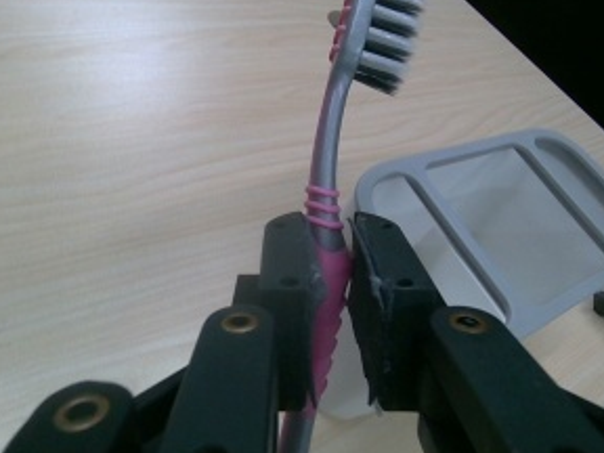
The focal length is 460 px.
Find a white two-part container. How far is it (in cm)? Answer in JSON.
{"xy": [519, 219], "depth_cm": 24.4}
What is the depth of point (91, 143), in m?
0.28
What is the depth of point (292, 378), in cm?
7.8
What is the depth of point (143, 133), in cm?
29.4
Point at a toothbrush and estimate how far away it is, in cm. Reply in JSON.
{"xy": [376, 30], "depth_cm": 9.4}
